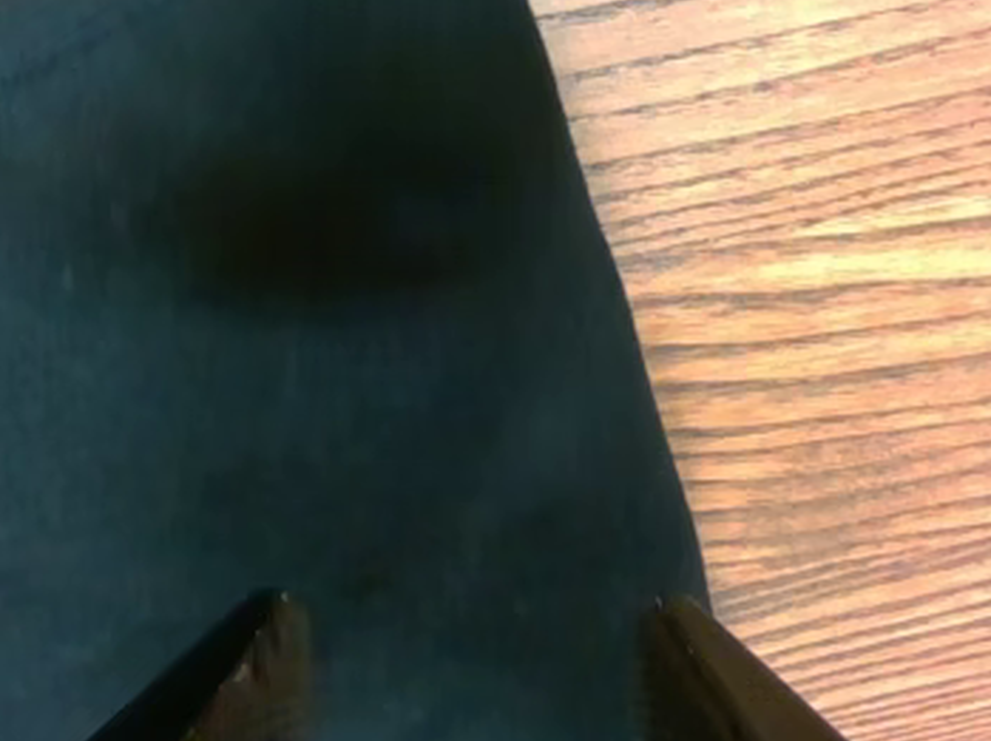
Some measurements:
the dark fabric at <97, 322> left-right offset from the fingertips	left 2.7 inches
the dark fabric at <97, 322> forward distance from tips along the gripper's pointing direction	3.1 inches
